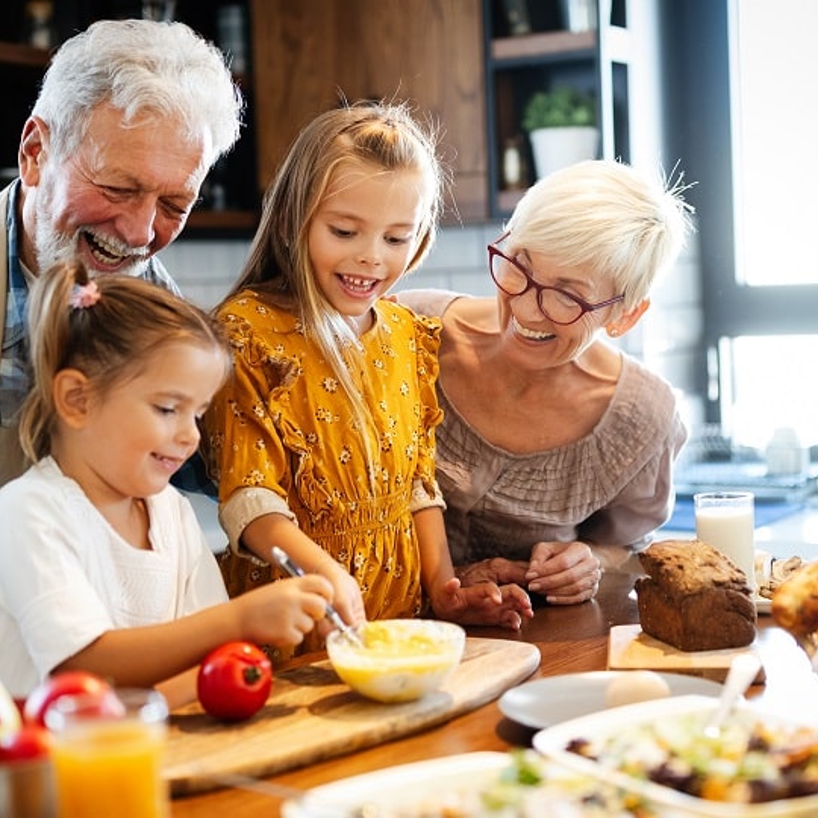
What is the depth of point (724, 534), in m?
2.312
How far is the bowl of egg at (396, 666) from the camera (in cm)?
175.5
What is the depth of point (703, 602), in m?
2.027
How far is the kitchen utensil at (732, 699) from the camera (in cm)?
154.2
